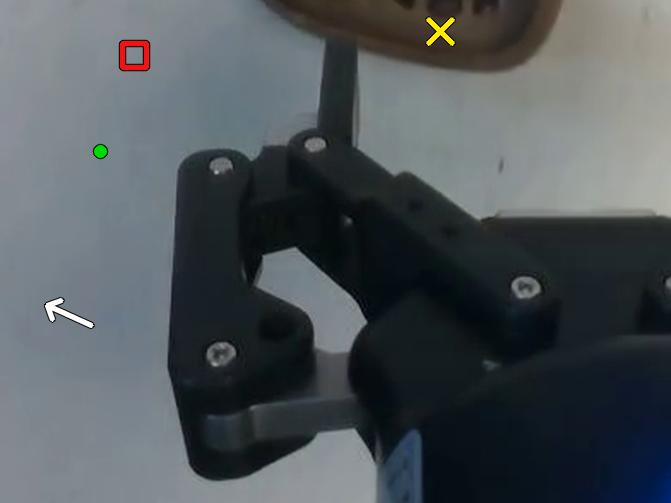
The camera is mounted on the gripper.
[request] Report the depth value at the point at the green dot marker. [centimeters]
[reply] 37.7 centimeters.
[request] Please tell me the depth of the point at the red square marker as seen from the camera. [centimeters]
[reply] 35.0 centimeters.
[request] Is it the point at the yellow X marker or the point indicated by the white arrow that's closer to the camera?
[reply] The point at the yellow X marker.
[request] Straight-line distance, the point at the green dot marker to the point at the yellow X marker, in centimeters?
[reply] 13.4 centimeters.
